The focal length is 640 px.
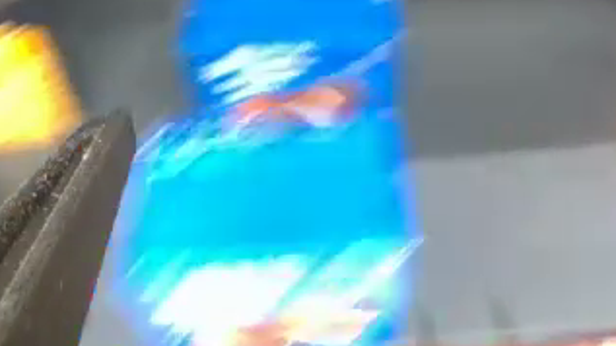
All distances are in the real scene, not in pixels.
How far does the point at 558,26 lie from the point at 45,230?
42.9cm

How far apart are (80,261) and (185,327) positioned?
200mm

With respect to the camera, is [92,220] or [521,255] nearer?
[92,220]

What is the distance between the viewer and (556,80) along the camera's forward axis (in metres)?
0.414

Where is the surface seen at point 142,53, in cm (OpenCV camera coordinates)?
(-11.3, -8.3, 44.2)

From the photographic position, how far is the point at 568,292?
1.068ft

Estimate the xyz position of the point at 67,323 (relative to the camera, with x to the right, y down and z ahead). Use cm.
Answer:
(-3.5, 2.2, 9.5)

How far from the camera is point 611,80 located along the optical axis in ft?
1.355

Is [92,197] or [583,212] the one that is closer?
[92,197]

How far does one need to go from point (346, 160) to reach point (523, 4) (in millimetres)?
265

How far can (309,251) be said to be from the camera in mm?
248

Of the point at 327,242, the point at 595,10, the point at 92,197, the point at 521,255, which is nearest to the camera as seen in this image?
the point at 92,197

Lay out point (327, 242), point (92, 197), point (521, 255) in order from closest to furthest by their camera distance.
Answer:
point (92, 197)
point (327, 242)
point (521, 255)

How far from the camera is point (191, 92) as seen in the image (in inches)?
16.35

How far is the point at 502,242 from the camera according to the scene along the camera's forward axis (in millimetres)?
346

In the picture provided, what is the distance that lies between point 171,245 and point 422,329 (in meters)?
0.137

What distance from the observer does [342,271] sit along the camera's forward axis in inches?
10.21

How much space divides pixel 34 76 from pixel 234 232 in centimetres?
21.0

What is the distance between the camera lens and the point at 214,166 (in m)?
0.273

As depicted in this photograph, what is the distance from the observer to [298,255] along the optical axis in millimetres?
248

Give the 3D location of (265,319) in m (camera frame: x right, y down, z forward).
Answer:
(-0.019, 0.066, 0.290)

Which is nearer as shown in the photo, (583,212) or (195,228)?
(195,228)

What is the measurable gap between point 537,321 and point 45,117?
1.016ft
